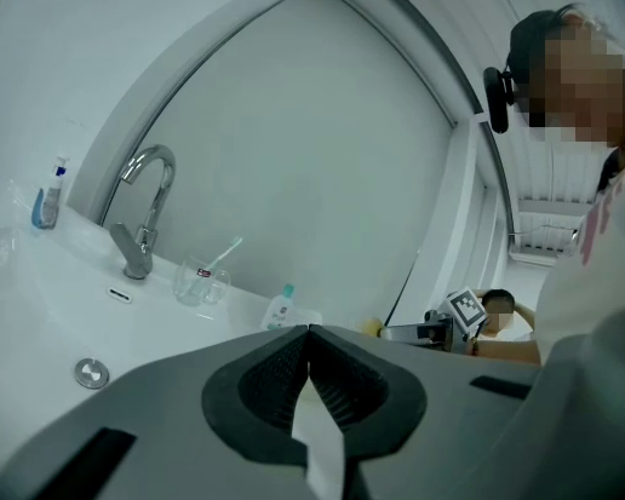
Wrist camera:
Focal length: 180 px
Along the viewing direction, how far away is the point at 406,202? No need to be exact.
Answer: 101 centimetres
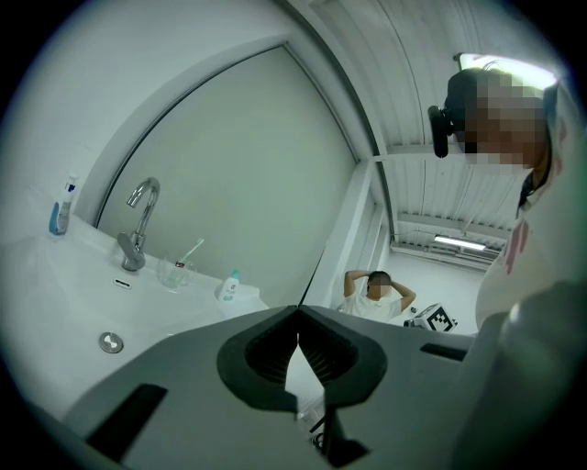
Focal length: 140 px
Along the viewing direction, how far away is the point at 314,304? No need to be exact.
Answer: 122 centimetres
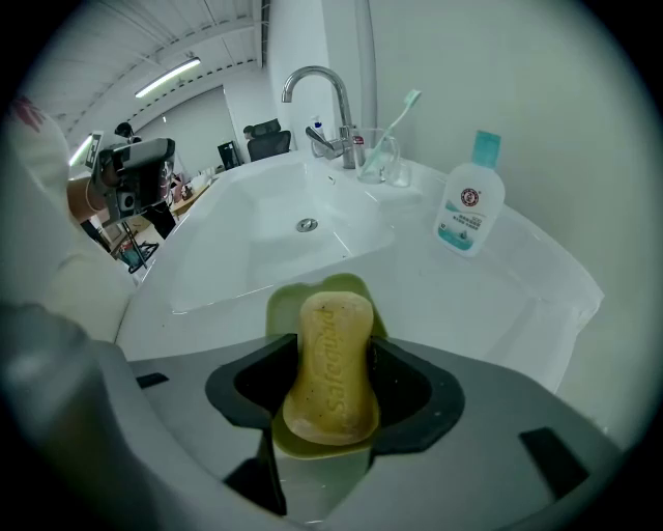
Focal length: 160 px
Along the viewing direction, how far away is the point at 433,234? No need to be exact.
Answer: 17 centimetres
